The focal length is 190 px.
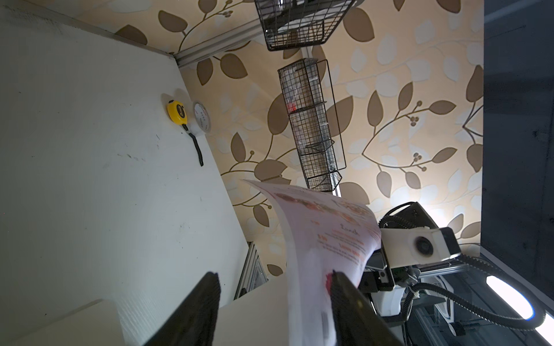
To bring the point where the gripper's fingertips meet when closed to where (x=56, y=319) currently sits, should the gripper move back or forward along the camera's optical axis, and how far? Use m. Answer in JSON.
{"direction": "forward", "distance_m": 0.133}

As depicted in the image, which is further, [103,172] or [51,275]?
[103,172]

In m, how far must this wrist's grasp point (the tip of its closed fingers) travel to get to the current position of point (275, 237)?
0.815

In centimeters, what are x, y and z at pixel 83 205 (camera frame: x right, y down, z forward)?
(-28.2, 4.5, 28.2)

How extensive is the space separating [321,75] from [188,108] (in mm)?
438

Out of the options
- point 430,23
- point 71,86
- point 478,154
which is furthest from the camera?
point 478,154

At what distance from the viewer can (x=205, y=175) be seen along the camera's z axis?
2.041ft

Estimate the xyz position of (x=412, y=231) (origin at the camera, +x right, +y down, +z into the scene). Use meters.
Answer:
(0.179, 0.072, 0.254)

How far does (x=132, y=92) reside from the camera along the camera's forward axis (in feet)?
1.371

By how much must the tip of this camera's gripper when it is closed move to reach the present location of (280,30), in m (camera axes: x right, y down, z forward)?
(0.005, -0.227, 0.161)

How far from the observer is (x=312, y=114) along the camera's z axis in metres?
0.608

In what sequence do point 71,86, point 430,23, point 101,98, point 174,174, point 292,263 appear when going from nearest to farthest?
point 292,263, point 71,86, point 101,98, point 174,174, point 430,23

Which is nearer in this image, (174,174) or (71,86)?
(71,86)

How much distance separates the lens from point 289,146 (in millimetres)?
747

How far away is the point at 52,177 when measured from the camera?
25.7 centimetres

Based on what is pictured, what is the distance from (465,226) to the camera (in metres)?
0.785

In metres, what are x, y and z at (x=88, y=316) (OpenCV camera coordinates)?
(-0.248, 0.177, 0.253)

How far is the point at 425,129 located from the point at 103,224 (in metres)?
0.913

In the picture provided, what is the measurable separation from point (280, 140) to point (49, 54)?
578 mm

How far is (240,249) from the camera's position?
2.403ft

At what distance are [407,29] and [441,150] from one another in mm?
405

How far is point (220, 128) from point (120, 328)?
1.945 ft

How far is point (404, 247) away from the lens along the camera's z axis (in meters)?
0.256

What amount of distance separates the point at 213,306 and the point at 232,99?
70.8 cm

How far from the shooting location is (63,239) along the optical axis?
25.2 cm

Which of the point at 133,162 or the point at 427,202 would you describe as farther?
the point at 427,202

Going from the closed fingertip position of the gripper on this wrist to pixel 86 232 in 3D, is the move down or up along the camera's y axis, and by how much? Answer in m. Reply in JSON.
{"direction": "down", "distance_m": 0.031}
